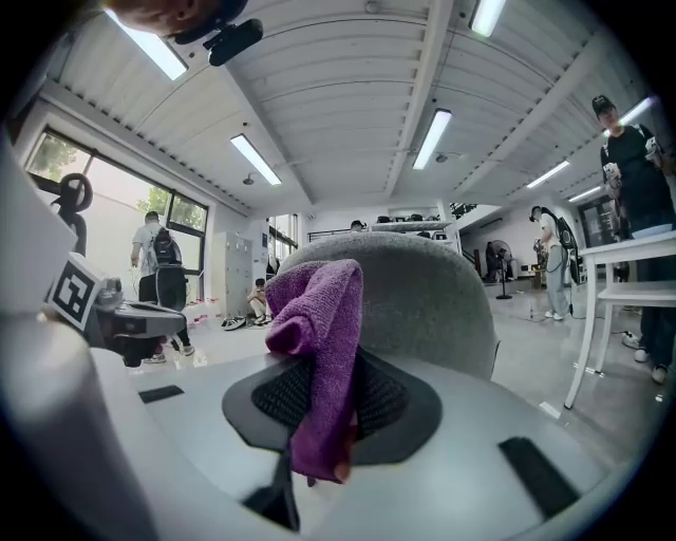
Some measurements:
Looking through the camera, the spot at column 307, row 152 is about 2.39 m away.
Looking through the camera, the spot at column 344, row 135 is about 2.07 m away.
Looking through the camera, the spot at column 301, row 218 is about 5.36 m away.
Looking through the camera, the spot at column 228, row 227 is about 3.49 m away.
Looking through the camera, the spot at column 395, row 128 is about 1.88 m away.
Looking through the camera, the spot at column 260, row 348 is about 1.73 m away.
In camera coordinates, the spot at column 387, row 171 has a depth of 2.99 m.
